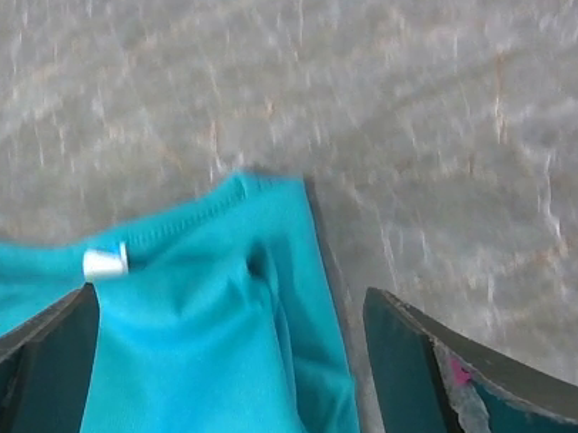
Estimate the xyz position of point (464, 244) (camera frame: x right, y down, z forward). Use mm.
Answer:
(77, 12, 252)

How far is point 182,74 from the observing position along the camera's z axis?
30.2 centimetres

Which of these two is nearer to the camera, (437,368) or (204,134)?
(437,368)

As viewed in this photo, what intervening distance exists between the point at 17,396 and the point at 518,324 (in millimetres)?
207

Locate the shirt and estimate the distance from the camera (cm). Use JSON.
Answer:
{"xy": [200, 410], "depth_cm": 22.9}

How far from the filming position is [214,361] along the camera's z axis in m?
0.23

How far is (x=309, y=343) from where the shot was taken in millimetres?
246

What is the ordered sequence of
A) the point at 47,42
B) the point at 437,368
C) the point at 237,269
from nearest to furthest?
the point at 437,368, the point at 237,269, the point at 47,42

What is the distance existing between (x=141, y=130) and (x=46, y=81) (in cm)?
7.7

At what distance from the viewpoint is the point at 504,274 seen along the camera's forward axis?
0.25 meters

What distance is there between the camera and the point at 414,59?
10.76 inches

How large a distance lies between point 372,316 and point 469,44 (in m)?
0.17

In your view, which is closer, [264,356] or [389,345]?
[389,345]

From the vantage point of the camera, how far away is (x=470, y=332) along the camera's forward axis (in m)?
0.24

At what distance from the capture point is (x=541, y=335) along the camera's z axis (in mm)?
238

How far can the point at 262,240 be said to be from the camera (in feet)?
0.83

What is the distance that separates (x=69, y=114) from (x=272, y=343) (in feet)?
0.61

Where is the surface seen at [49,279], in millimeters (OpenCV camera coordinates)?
(-130, 34, 290)
